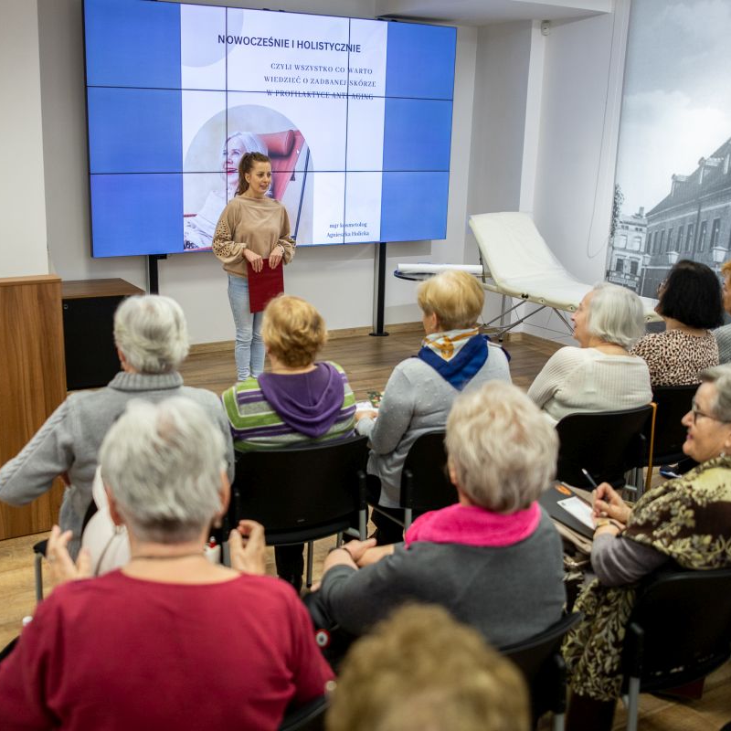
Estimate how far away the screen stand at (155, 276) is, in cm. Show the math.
Edge pixels: (157, 254), (149, 293)
True span ≈ 27.8 cm
Span in the image = sqrt((157 - 149)^2 + (293 - 254)^2) = 40 px
Focal length ≈ 890 px
Distance = focal length * true span / span in the image = 890 * 27.8 / 40 = 618.5 cm
